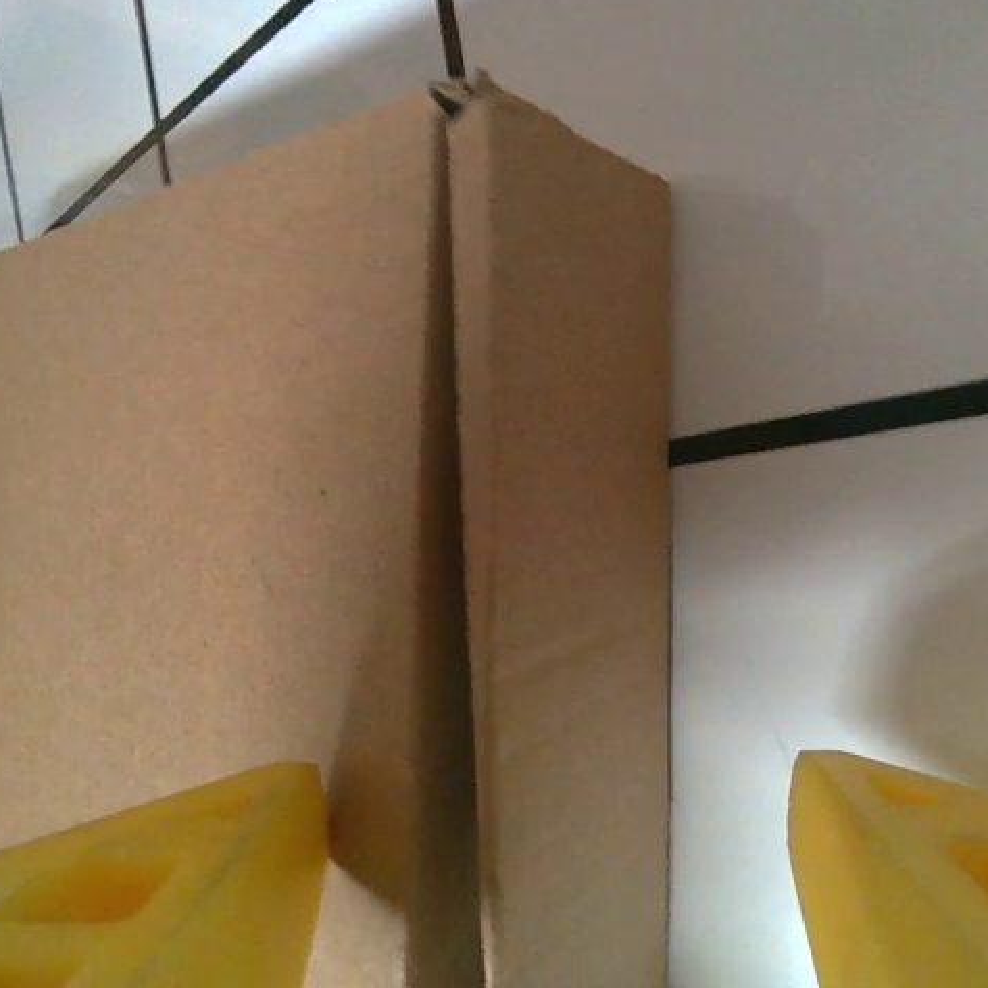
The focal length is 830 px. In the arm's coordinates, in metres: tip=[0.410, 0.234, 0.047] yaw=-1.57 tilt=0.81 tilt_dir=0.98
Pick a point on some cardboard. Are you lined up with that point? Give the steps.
Cardboard: at (178, 572)
Where the gripper would land if lowered straight down: (555, 800)
Offset right in the picture ≈ -0.059 m
Offset up in the picture ≈ 0.024 m
Picture right, in the arm's axes = (cos(yaw), sin(yaw)) = (cos(-1.57), sin(-1.57)) = (0.001, -1.000)
Picture up, in the arm's axes = (-sin(yaw), cos(yaw)) = (1.000, 0.001)
Move = offset right * picture right + offset up * picture up = -0.059 * (0.001, -1.000) + 0.024 * (1.000, 0.001) = (0.024, 0.059) m
Goal = tip + move = (0.410, 0.234) + (0.024, 0.059) = (0.434, 0.293) m
Distance to move = sqrt(0.024^2 + 0.059^2) = 0.064 m
Lined up (within 0.02 m)? 0.064 >= 0.02, so no
